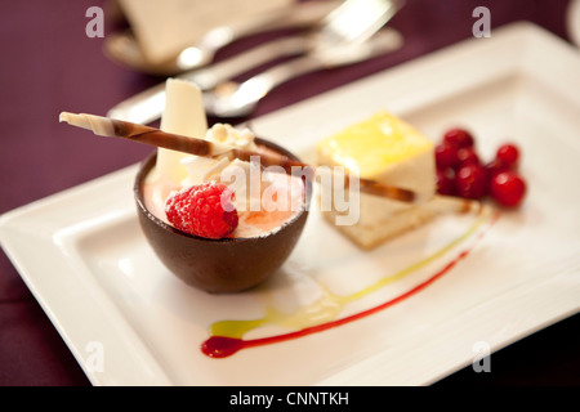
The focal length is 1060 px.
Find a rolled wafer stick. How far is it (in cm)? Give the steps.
Position in the image: (214, 151)
Endpoints: (59, 117), (423, 200)
Size in the image = sqrt((423 - 59)^2 + (200 - 117)^2) = 373 px
Actual size ≈ 11.8 cm
Distance = focal length * actual size / size in the image = 1060 * 11.8 / 373 = 33.5 cm
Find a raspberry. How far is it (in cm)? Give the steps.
Position in the image: (203, 210)
Endpoints: (165, 206), (236, 214)
Size in the image = sqrt((236 - 165)^2 + (214 - 206)^2) = 71 px
Actual size ≈ 2.3 cm
Distance = focal length * actual size / size in the image = 1060 * 2.3 / 71 = 34.3 cm
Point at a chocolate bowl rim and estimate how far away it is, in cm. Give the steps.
Position in the image: (224, 240)
Endpoints: (134, 197), (309, 196)
Size in the image = sqrt((309 - 134)^2 + (197 - 196)^2) = 175 px
Actual size ≈ 6.0 cm
Distance = focal length * actual size / size in the image = 1060 * 6.0 / 175 = 36.3 cm
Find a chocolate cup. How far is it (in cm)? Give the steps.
Position in the image: (219, 252)
Endpoints: (146, 237), (290, 252)
Size in the image = sqrt((290 - 146)^2 + (252 - 237)^2) = 145 px
Actual size ≈ 4.8 cm
Distance = focal length * actual size / size in the image = 1060 * 4.8 / 145 = 35.1 cm
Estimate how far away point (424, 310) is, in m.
0.368
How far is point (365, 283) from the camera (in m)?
0.383
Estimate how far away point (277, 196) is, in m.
0.361
